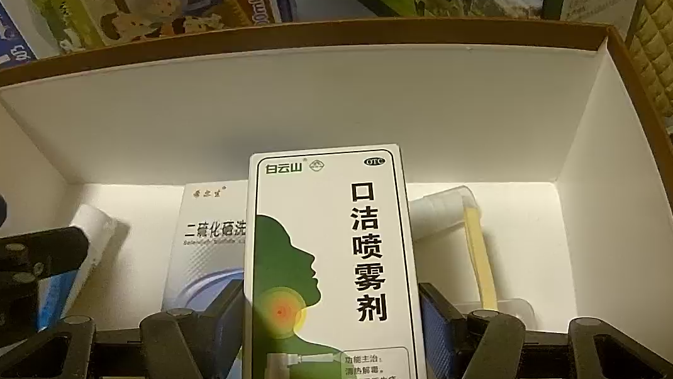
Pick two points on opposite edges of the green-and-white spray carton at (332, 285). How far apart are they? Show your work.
True span ≈ 5.0 cm
Endpoints: (243, 285), (417, 285)
Apparent span = 417 − 243 = 174 px
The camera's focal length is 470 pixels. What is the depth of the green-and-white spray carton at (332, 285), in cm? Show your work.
Depth = focal length × true span ÷ apparent span = 470 × 5.0 ÷ 174 = 13.5 cm
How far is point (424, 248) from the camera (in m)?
0.251
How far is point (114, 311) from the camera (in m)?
0.253
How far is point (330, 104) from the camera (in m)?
0.225
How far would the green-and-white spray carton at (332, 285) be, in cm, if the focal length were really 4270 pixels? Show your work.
Depth = focal length × true span ÷ apparent span = 4270 × 5.0 ÷ 174 = 122.7 cm
